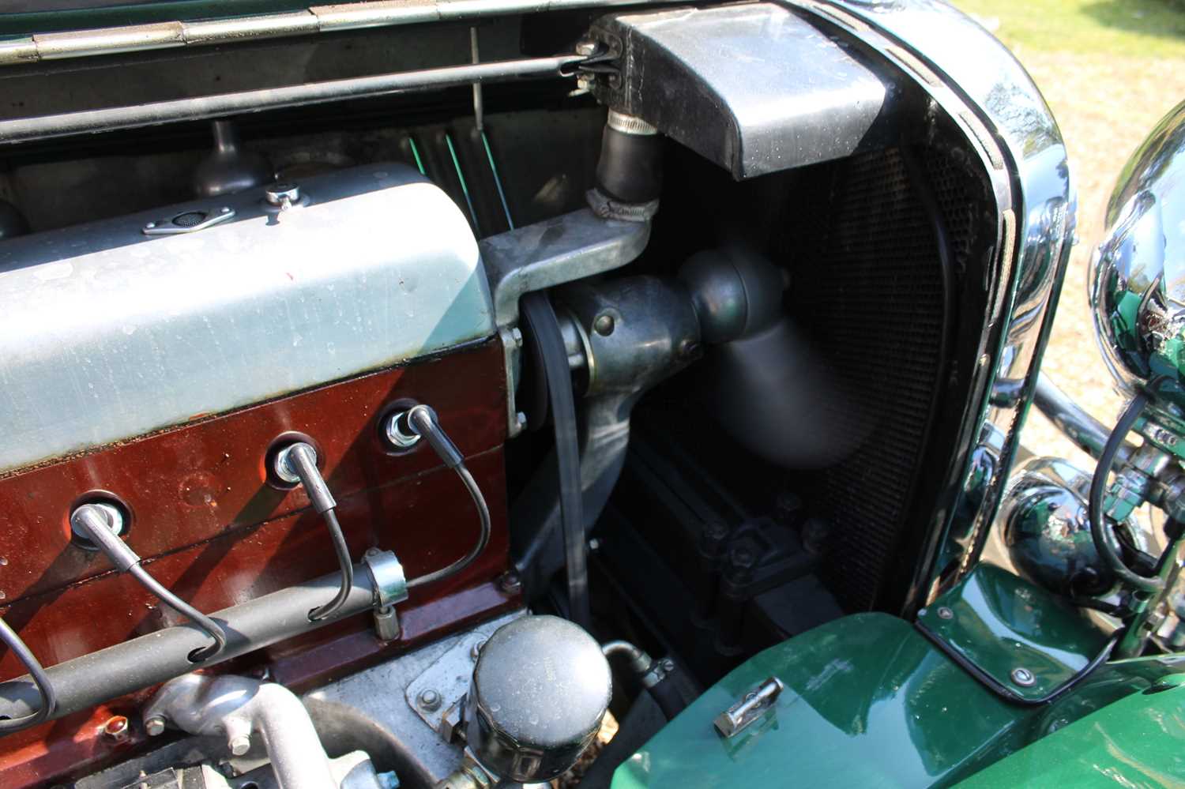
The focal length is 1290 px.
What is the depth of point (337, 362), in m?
0.90
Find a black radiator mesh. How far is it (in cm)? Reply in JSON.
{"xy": [874, 355], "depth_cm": 104.7}
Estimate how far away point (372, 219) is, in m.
0.90
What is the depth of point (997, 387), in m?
0.99
